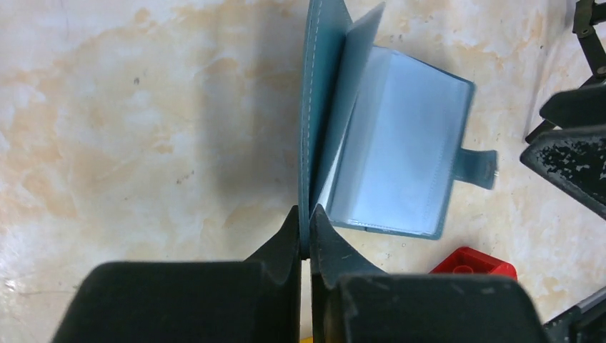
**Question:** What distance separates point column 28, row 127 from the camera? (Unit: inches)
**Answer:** 4.5 inches

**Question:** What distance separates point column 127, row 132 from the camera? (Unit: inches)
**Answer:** 5.0 inches

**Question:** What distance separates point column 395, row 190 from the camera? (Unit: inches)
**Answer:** 6.9 inches

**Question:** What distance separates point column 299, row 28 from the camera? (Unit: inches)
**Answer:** 6.1 inches

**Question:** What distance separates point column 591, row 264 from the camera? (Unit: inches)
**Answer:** 13.2 inches

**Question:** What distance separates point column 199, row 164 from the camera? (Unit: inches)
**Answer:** 5.6 inches

